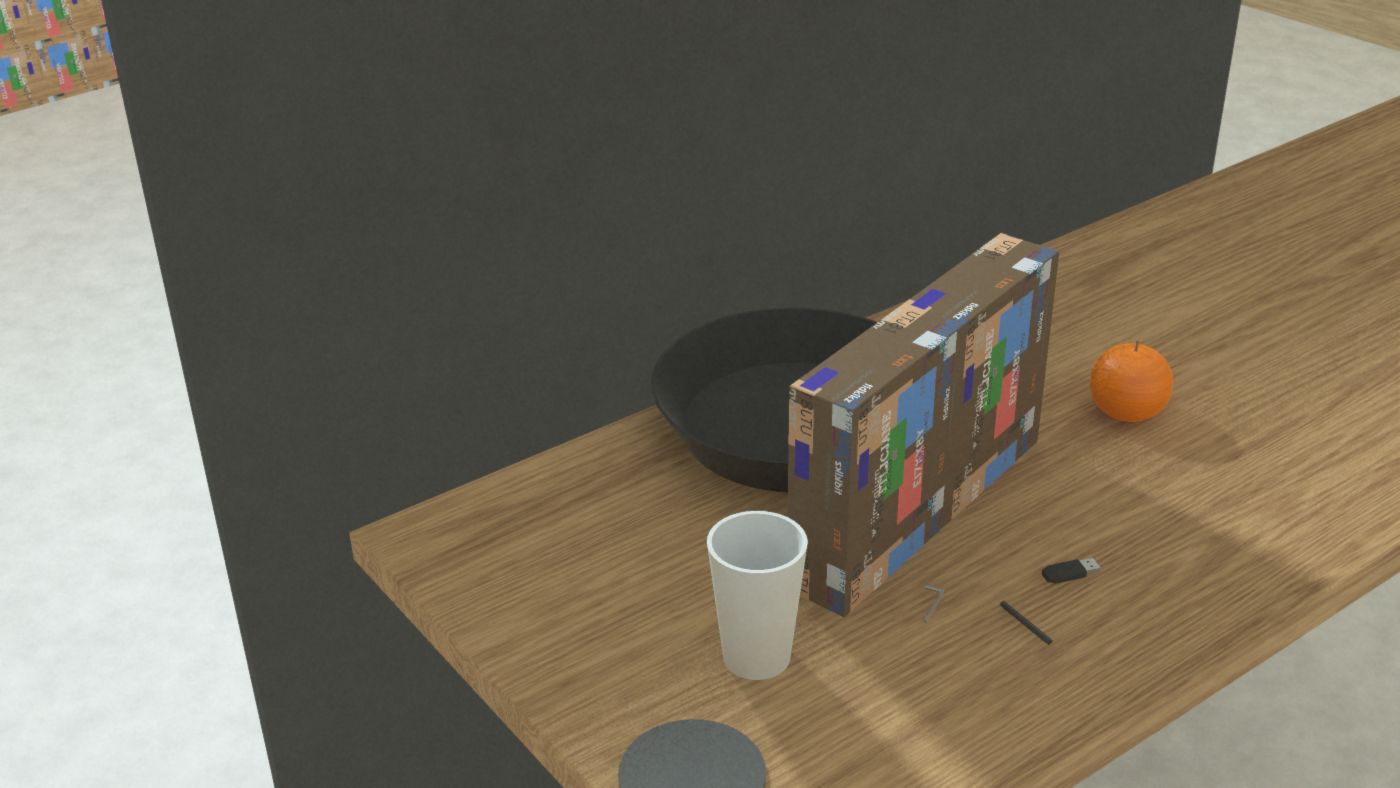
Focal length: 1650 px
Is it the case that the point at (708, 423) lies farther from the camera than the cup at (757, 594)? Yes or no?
Yes.

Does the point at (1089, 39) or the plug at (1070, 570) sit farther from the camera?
The point at (1089, 39).

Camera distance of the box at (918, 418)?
1.16 metres.

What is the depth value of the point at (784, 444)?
1.35 metres.

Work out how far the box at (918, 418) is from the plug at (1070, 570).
0.17 metres.

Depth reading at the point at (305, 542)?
1.62 metres.

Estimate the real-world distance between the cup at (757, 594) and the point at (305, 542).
0.70 metres.

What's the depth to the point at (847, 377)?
1.11 metres.

